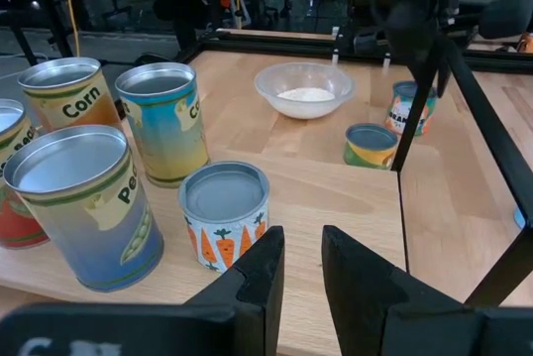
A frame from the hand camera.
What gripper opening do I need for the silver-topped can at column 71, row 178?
~2.4 inches
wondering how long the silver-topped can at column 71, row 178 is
~4.5 inches
